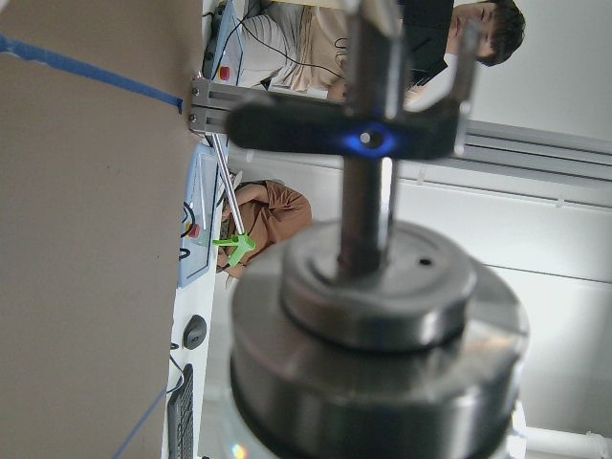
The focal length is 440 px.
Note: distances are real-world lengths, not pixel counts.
point-to-point distance pixel x=42, y=443–pixel x=93, y=215: 182 mm
3D distance between pixel x=485, y=122 and pixel x=187, y=367: 922 mm
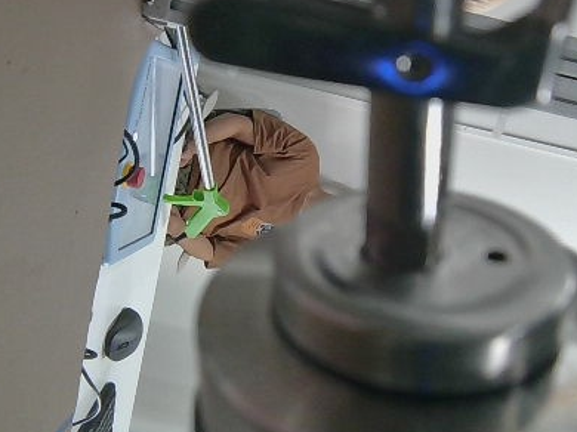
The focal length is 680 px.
point-to-point distance pixel x=493, y=358–pixel x=295, y=401: 37 mm
3D distance between pixel x=480, y=346 and pixel x=557, y=423: 20 mm
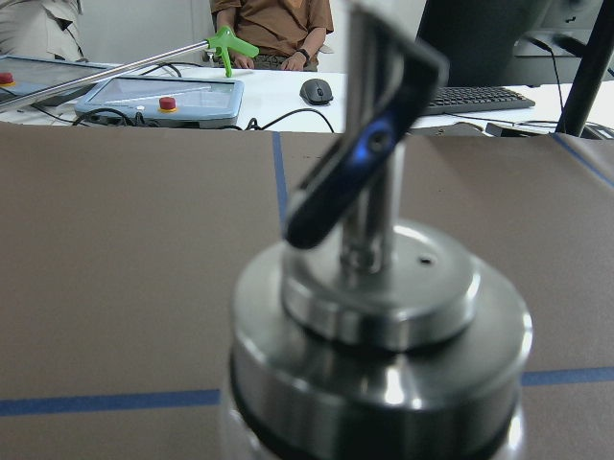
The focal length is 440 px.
point-to-point distance pixel x=211, y=394–pixel x=404, y=67: 215 mm
3D distance between pixel x=488, y=258 and pixel x=397, y=241: 273 mm
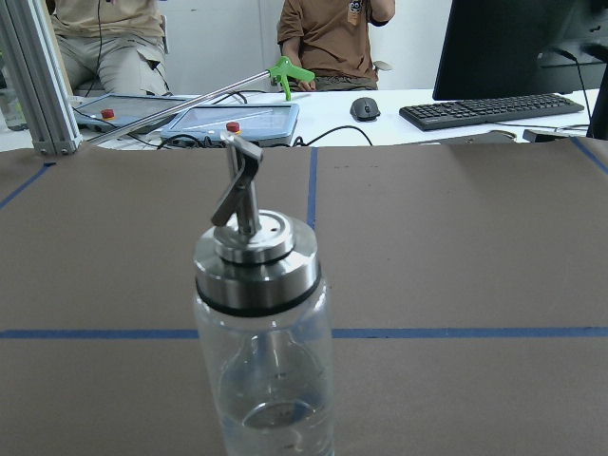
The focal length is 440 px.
point-to-point distance pixel x=481, y=247–pixel x=126, y=275: 360 mm
3D distance between pixel x=460, y=51 and pixel x=131, y=22: 1288 mm
